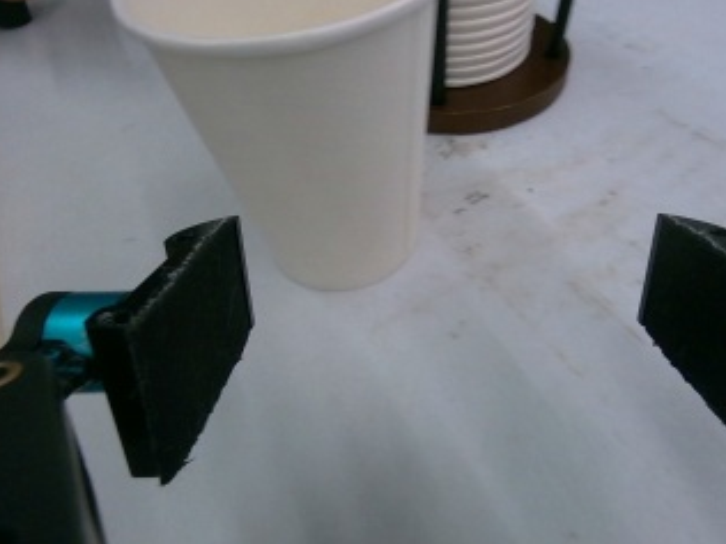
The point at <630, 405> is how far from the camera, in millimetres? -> 129mm.
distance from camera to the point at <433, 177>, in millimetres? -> 195mm.
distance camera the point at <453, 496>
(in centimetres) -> 12.2cm.
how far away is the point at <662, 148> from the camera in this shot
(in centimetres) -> 19.1cm.
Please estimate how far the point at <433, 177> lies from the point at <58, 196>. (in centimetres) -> 15.3cm.
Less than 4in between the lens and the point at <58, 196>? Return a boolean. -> False
